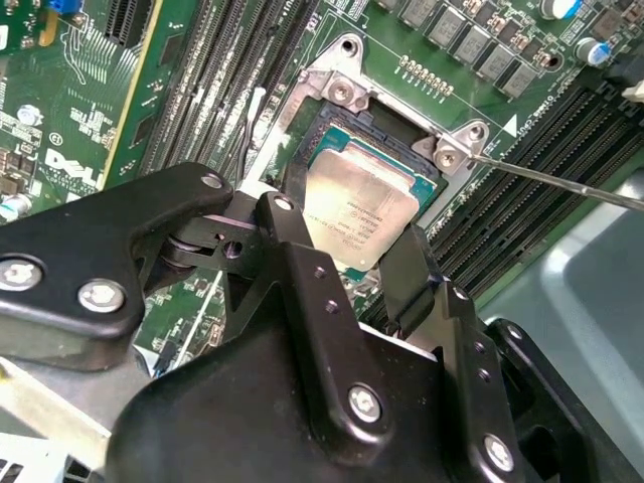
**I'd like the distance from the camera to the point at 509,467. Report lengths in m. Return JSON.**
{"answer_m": 0.065}

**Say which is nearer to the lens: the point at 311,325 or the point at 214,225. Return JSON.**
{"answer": "point at 311,325"}

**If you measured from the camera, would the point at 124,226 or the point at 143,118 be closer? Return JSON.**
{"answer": "point at 124,226"}

